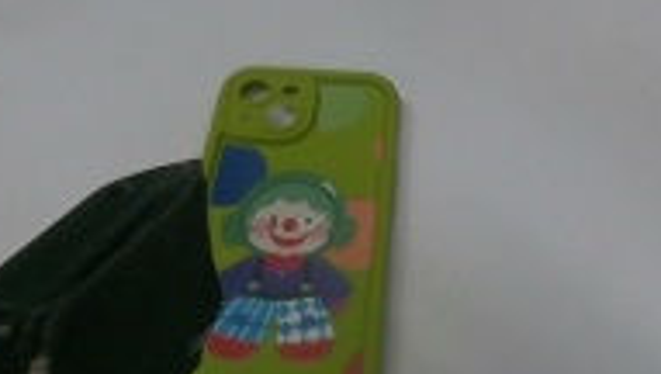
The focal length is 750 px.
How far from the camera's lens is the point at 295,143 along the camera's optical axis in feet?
1.007

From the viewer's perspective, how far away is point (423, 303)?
0.274 m

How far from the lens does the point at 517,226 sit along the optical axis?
28.9cm

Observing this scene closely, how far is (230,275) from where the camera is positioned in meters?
0.275

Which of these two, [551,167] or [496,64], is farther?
[496,64]

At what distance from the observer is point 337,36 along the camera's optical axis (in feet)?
1.172

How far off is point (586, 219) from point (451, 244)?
5.5 cm

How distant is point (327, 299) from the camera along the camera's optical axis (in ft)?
0.871

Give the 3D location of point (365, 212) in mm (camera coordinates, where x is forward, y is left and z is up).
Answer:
(285, -14, -10)

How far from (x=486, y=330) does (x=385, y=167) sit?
74mm

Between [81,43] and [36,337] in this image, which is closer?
[36,337]

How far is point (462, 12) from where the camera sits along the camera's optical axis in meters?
0.361

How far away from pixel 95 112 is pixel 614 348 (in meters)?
0.234

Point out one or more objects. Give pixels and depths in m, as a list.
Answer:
- case (292, 247): 0.279 m

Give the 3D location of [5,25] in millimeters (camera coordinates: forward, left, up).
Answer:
(377, 149, 76)

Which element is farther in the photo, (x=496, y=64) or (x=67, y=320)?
(x=496, y=64)

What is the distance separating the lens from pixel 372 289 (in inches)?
10.45

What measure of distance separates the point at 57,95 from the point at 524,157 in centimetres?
20.4
